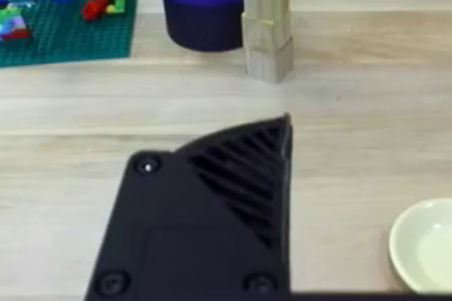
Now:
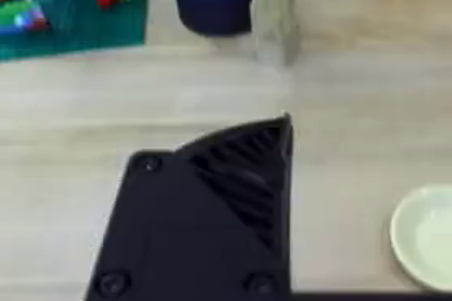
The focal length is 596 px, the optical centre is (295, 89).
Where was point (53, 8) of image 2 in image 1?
[35, 19]
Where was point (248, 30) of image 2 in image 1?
[238, 45]
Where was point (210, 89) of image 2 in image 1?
[196, 100]
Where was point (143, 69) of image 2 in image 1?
[126, 80]
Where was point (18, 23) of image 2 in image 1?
out of view
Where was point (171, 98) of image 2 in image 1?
[154, 109]
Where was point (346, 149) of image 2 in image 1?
[340, 163]
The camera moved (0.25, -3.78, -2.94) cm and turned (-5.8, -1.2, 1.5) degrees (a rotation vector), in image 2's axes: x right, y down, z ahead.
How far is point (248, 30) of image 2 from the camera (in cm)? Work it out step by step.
Match in image 1: (238, 45)
Lens distortion: small
With the camera's turn undone = (238, 45) rotated by (5.8, 1.2, -1.5) degrees = (248, -15)
Disparity in y = -15 - 30 = -45 px
Pixels from centre = -15 - 89 = -104 px
Depth = (focal length * move down - pixels from centre * move ahead) / disparity = (596 * (-3.78) - (-104) * (-2.94)) / (-45) = (-2252.88 - 305.76) / (-45) = -2558.64 / (-45) = 56.9 cm
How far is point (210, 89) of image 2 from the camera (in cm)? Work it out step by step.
Match in image 1: (196, 100)
Lens distortion: small
With the camera's turn undone = (196, 100) rotated by (5.8, 1.2, -1.5) degrees = (208, 42)
Disparity in y = 42 - 89 = -47 px
Pixels from centre = 42 - 89 = -47 px
Depth = (focal length * move down - pixels from centre * move ahead) / disparity = (596 * (-3.78) - (-47) * (-2.94)) / (-47) = (-2252.88 - 138.18) / (-47) = -2391.06 / (-47) = 50.9 cm
